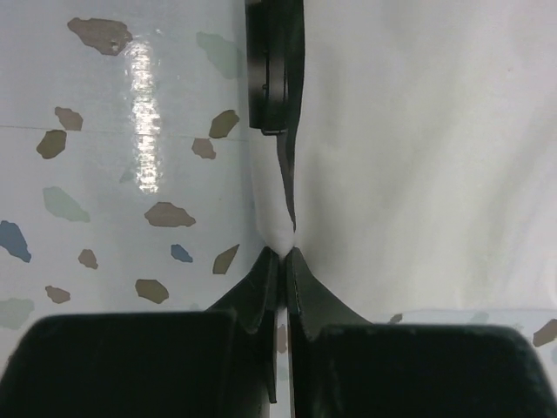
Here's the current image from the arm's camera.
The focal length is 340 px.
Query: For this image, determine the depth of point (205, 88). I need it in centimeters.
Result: 13.2 centimeters
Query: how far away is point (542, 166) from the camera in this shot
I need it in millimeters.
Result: 157 millimeters
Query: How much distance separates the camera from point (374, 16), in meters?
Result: 0.128 meters
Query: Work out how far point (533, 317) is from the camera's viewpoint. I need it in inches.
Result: 7.7 inches
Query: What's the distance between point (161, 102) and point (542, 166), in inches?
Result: 6.7 inches
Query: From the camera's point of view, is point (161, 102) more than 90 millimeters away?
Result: yes
